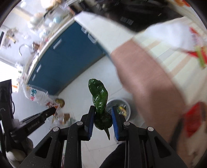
<question>What depth would a depth sensor at the camera report for the wrapper at (37, 95) in cm?</question>
<answer>17.4 centimeters</answer>
<question>Depth-wise, which is further back, the bin at (127, 104) or the white counter at (103, 29)?</question>
<answer>The bin</answer>
<question>Determine the distance from the wrapper at (37, 95) to the point at (147, 81). Report lengths in cm.</question>
<answer>28.5 centimeters</answer>
<question>Work out how far the pinkish cloth at (146, 80) is from the camera's viewpoint. Report lengths in cm.</question>
<answer>14.1 centimeters</answer>
<question>Depth reading at the pepper at (99, 98) in cm?</question>
<answer>11.6 centimeters</answer>
<question>Is distance camera to the point at (148, 52) smaller than 30 centimeters?</question>
<answer>Yes</answer>
<question>Estimate the distance that separates the white counter at (103, 29) and the bin at (127, 104). Report lengths in cm.</question>
<answer>56.8 centimeters</answer>
<question>Which of the point at (147, 81) or the point at (101, 127) is the shorter distance from the camera?</question>
<answer>The point at (101, 127)</answer>
